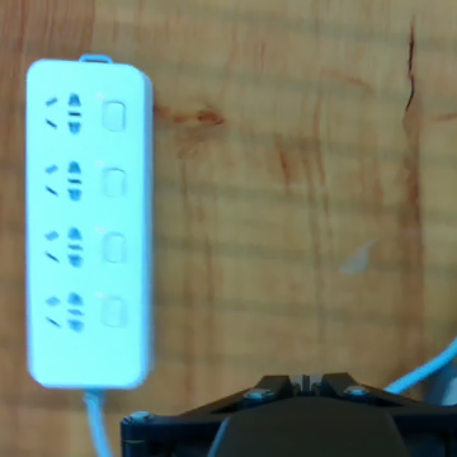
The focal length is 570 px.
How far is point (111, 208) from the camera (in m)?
0.371
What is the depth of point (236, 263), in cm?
40.7
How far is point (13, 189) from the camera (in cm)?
39.4
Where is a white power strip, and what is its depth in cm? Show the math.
Location: (90, 94)
Edge pixels: (27, 222), (151, 222)
Size in the image = 151 - 27 = 124 px
Real size ≈ 7.7 cm
Depth = focal length · real size / size in the image = 570 · 7.7 / 124 = 35.4 cm
